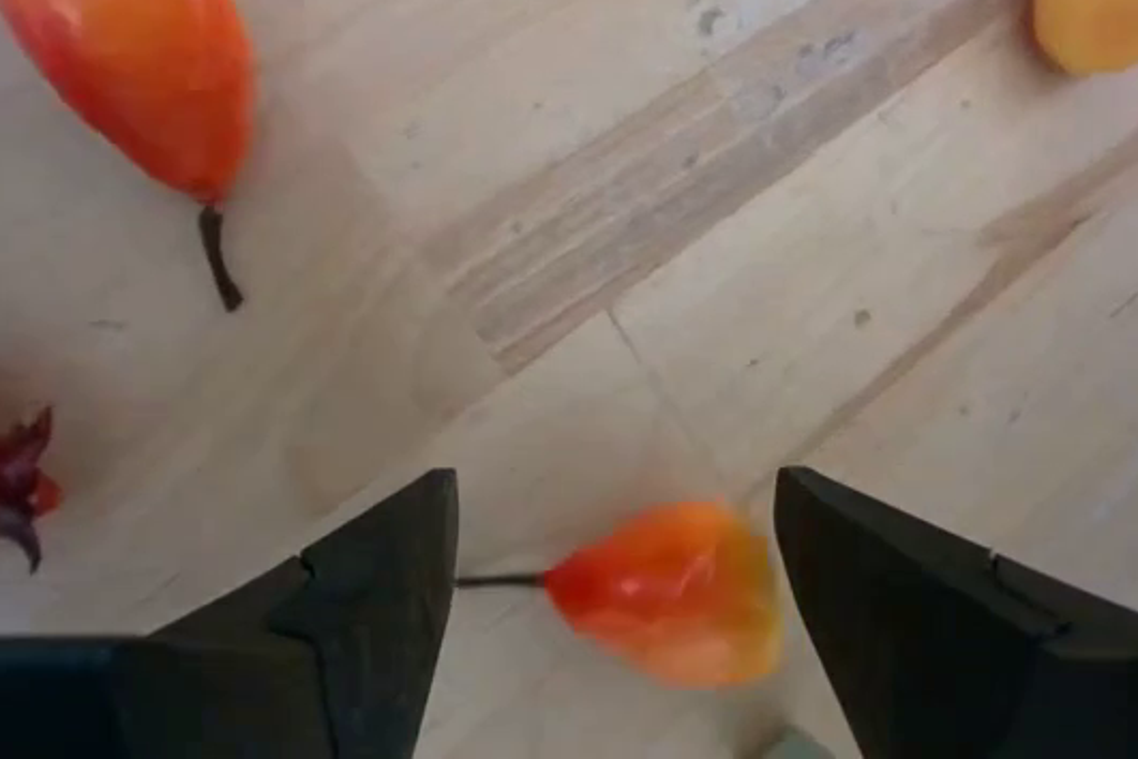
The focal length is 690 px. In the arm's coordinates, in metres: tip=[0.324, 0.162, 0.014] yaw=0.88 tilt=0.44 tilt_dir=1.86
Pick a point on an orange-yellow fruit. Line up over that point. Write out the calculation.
Orange-yellow fruit: at (1109, 28)
Spot straight below the gripper: (590, 484)
Error right in the picture ≈ 0.092 m
Error up in the picture ≈ 0.082 m
Picture right, in the arm's axes = (cos(yaw), sin(yaw)) = (cos(0.88), sin(0.88)) = (0.637, 0.771)
Picture up, in the arm's axes = (-sin(yaw), cos(yaw)) = (-0.771, 0.637)
Move = error right * picture right + error up * picture up = 0.092 * (0.637, 0.771) + 0.082 * (-0.771, 0.637) = (-0.005, 0.123) m
Goal = tip + move = (0.324, 0.162) + (-0.005, 0.123) = (0.319, 0.285) m
Distance to move = sqrt((-0.005)^2 + 0.123^2) = 0.123 m
Lined up before the move (within 0.02 m)? 0.123 >= 0.02, so no
